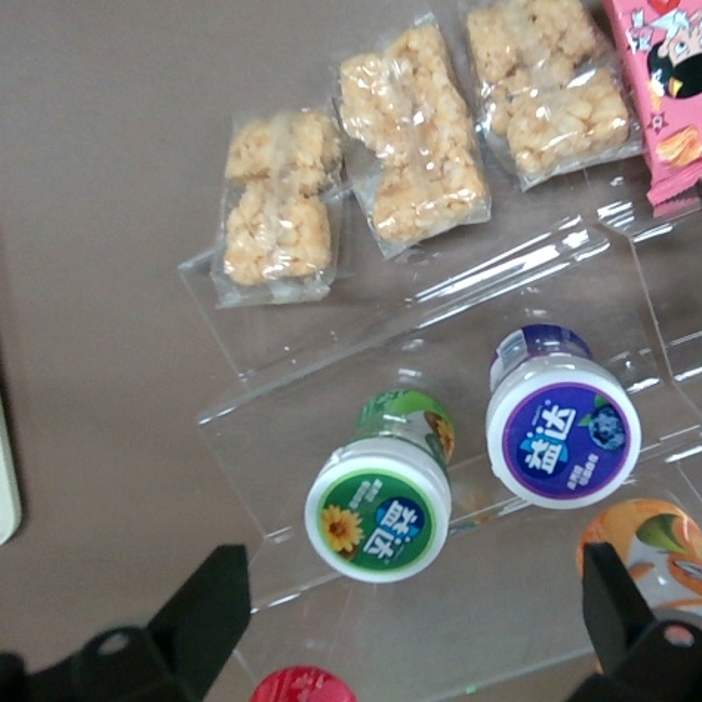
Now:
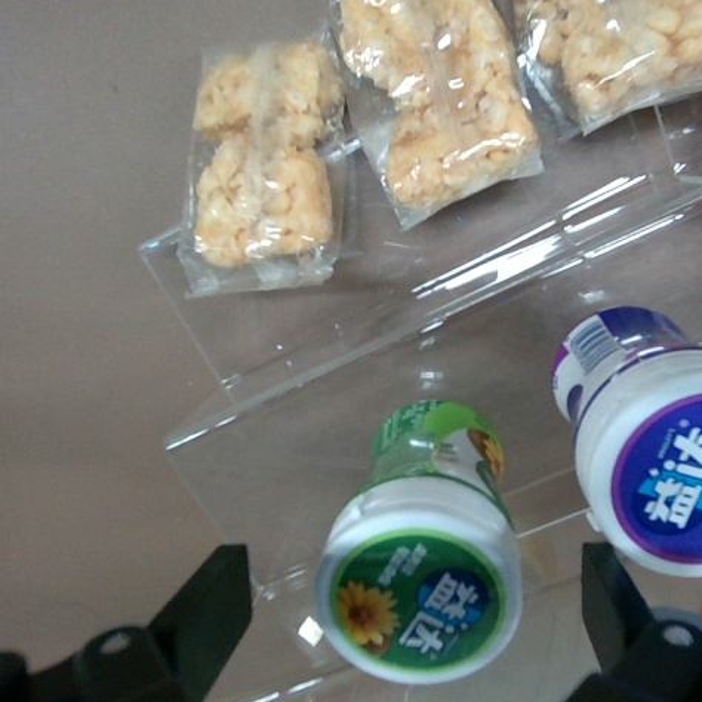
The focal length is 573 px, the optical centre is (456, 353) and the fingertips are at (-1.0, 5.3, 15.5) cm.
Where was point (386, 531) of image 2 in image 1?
[354, 470]
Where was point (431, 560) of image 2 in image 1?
[385, 491]
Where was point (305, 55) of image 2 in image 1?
[313, 123]
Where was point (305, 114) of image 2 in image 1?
[312, 169]
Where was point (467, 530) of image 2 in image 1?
[409, 472]
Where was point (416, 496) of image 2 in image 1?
[377, 449]
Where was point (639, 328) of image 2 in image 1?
[543, 339]
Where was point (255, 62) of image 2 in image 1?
[274, 127]
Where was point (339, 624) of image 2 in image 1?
[323, 536]
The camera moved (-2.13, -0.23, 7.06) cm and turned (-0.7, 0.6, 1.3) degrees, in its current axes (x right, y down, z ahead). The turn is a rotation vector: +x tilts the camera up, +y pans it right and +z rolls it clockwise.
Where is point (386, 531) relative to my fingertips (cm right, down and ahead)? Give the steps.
Same point in image 1: (354, 470)
Lens distortion: small
With the camera's turn undone = (354, 470) rotated by (0.7, -0.6, -1.3) degrees = (351, 465)
Parallax in y = 465 - 531 = -66 px
Pixels from centre = 465 - 353 = 112 px
Depth = (focal length × move down - pixels from centre × move ahead) / parallax = (573 × (-0.23) - 112 × 7.06) / (-66) = (-131.79 - 790.72) / (-66) = -922.51 / (-66) = 14.0 cm
Right of the camera = (x - centre x) × depth / focal length = (386 - 456) × 14.0 / 573 = -1.7 cm
Down from the camera = (y - centre y) × depth / focal length = (531 - 353) × 14.0 / 573 = 4.3 cm
From the fingertips = (right, down, depth) - fingertips = (-1.7, 4.3, 14.0) - (-1.0, 5.3, 15.5) = (-0.7, -1.0, -1.5) cm
Is that point where the fingertips would close? maybe
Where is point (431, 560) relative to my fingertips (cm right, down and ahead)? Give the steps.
Same point in image 1: (385, 491)
Lens distortion: small
With the camera's turn undone = (385, 491) rotated by (0.7, -0.6, -1.3) degrees = (382, 485)
Parallax in y = 485 - 560 = -75 px
Pixels from centre = 485 - 353 = 132 px
Depth = (focal length × move down - pixels from centre × move ahead) / parallax = (573 × (-0.23) - 132 × 7.06) / (-75) = (-131.79 - 931.92) / (-75) = -1063.71 / (-75) = 14.2 cm
Right of the camera = (x - centre x) × depth / focal length = (431 - 456) × 14.2 / 573 = -0.6 cm
Down from the camera = (y - centre y) × depth / focal length = (560 - 353) × 14.2 / 573 = 5.1 cm
From the fingertips = (right, down, depth) - fingertips = (-0.6, 5.1, 14.2) - (-1.0, 5.3, 15.5) = (0.4, -0.2, -1.3) cm
Is that point where the fingertips would close? yes
